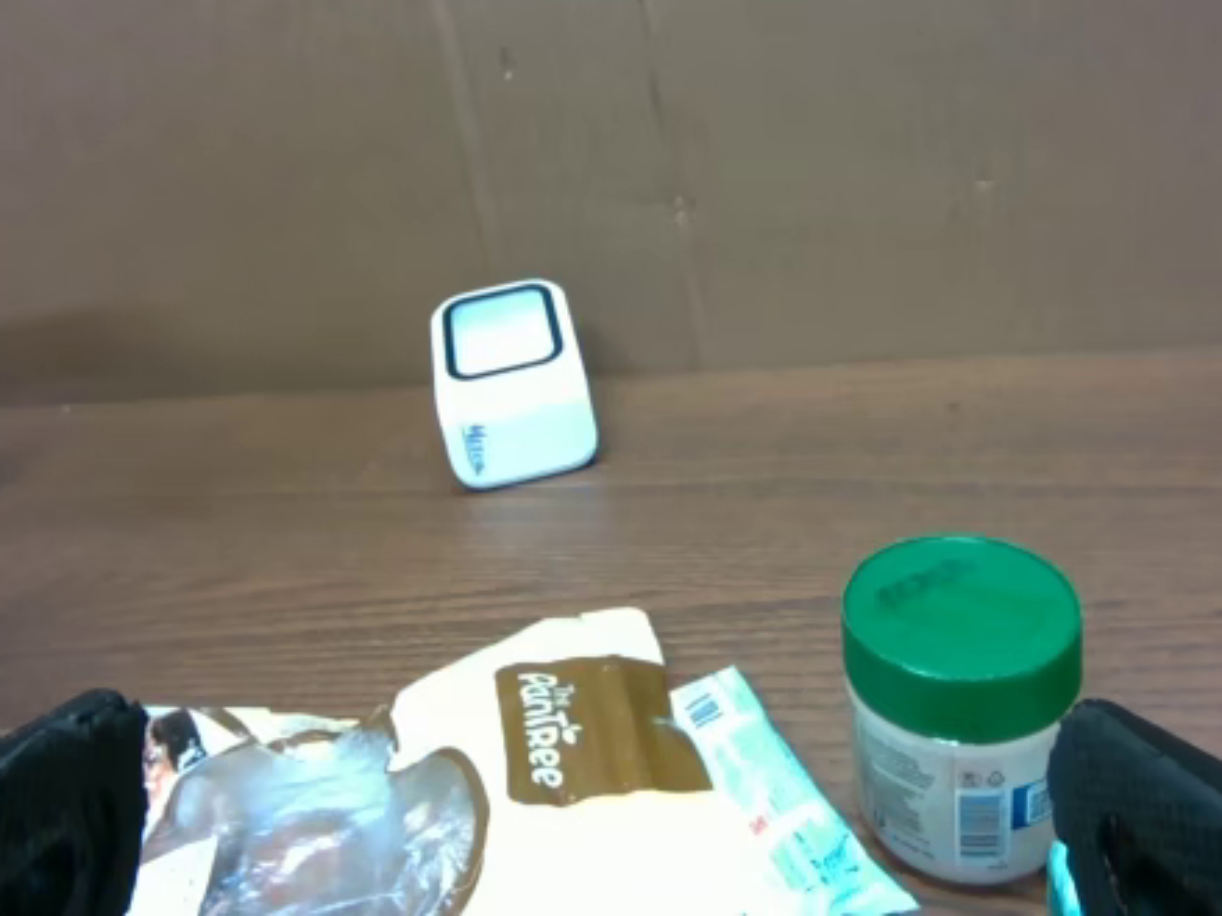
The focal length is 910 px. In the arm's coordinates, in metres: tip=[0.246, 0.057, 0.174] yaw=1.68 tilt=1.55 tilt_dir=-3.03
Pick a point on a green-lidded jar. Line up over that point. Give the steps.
Green-lidded jar: pixel (958, 611)
Going straight down, the gripper lands: below the image
Error right in the image ≈ 0.078 m
Error up in the image ≈ 0.134 m
Image right, in the arm's axes = (cos(yaw), sin(yaw)) = (cos(1.68), sin(1.68)) = (-0.109, 0.994)
Image up, in the arm's axes = (-sin(yaw), cos(yaw)) = (-0.994, -0.109)
Move = error right * image right + error up * image up = 0.078 * (-0.109, 0.994) + 0.134 * (-0.994, -0.109) = (-0.142, 0.063) m
Goal = tip + move = (0.246, 0.057) + (-0.142, 0.063) = (0.104, 0.120) m
Distance to move = sqrt((-0.142)^2 + 0.063^2) = 0.155 m
Already lined up (within 0.02 m)? 0.155 >= 0.02, so no
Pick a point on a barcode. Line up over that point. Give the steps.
Barcode: pixel (978, 806)
Going straight down, the gripper lands: below the image
Error right in the image ≈ 0.073 m
Error up in the image ≈ 0.104 m
Image right, in the arm's axes = (cos(yaw), sin(yaw)) = (cos(1.68), sin(1.68)) = (-0.109, 0.994)
Image up, in the arm's axes = (-sin(yaw), cos(yaw)) = (-0.994, -0.109)
Move = error right * image right + error up * image up = 0.073 * (-0.109, 0.994) + 0.104 * (-0.994, -0.109) = (-0.111, 0.061) m
Goal = tip + move = (0.246, 0.057) + (-0.111, 0.061) = (0.135, 0.118) m
Distance to move = sqrt((-0.111)^2 + 0.061^2) = 0.127 m
Already lined up (within 0.02 m)? 0.127 >= 0.02, so no
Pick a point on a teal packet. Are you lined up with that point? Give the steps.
Teal packet: pixel (825, 870)
Going straight down, the gripper lands: below the image
Error right in the image ≈ 0.029 m
Error up in the image ≈ 0.102 m
Image right, in the arm's axes = (cos(yaw), sin(yaw)) = (cos(1.68), sin(1.68)) = (-0.109, 0.994)
Image up, in the arm's axes = (-sin(yaw), cos(yaw)) = (-0.994, -0.109)
Move = error right * image right + error up * image up = 0.029 * (-0.109, 0.994) + 0.102 * (-0.994, -0.109) = (-0.105, 0.018) m
Goal = tip + move = (0.246, 0.057) + (-0.105, 0.018) = (0.141, 0.075) m
Distance to move = sqrt((-0.105)^2 + 0.018^2) = 0.107 m
Lined up (within 0.02 m)? 0.107 >= 0.02, so no
